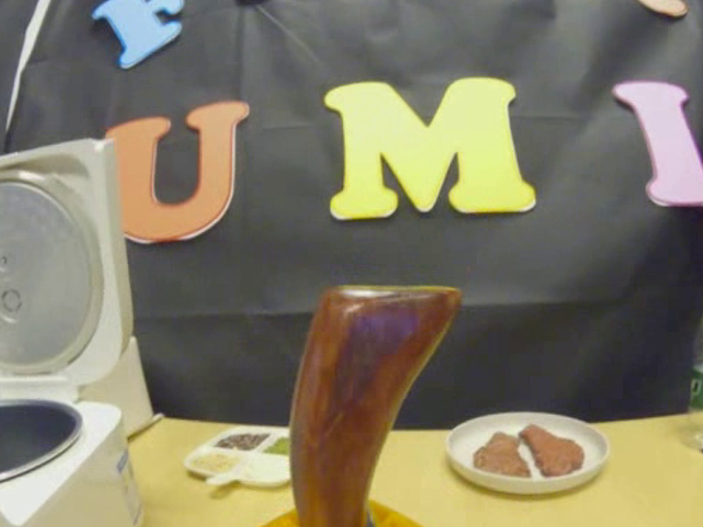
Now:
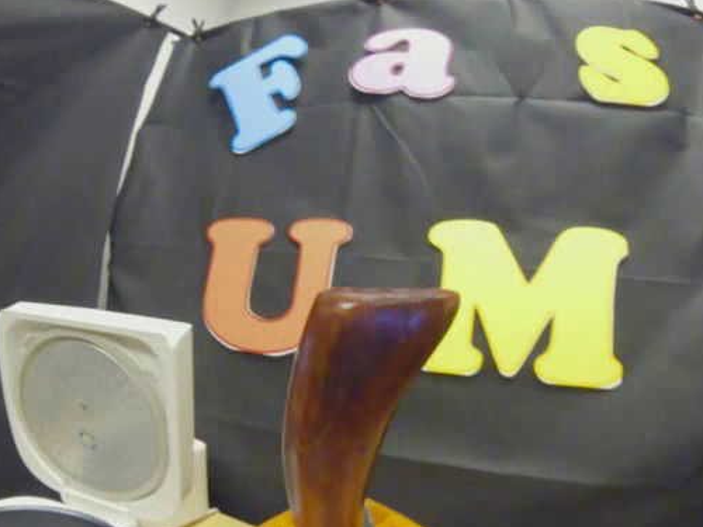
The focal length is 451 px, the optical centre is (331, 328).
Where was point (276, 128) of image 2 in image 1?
[162, 40]
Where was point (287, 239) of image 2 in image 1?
[185, 128]
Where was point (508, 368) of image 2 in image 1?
[423, 204]
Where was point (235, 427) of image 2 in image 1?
[162, 322]
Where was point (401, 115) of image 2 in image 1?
[285, 10]
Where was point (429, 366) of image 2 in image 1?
[346, 216]
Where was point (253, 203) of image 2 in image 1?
[147, 104]
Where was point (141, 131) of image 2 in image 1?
[25, 69]
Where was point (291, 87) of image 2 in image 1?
[175, 4]
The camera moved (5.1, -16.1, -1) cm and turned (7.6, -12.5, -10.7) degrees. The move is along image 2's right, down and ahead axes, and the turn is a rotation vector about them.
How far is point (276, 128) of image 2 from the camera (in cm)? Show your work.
Same point in image 1: (162, 40)
Lens distortion: too large to triangulate
Depth by eye ≈ 86.5 cm
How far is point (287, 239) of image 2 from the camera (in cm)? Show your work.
Same point in image 1: (185, 128)
Lens distortion: too large to triangulate
Depth by eye ≈ 84.3 cm
